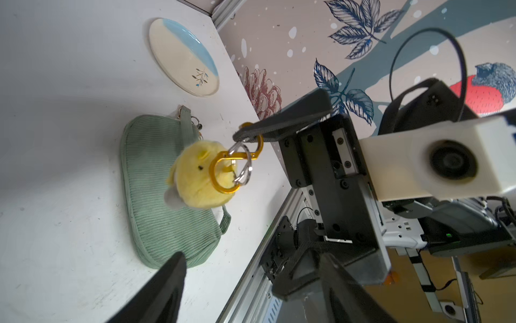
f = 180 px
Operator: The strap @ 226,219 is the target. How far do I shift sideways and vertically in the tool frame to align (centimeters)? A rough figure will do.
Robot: left by 6 cm / down by 19 cm
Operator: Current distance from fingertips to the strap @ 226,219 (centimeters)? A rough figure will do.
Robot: 30 cm
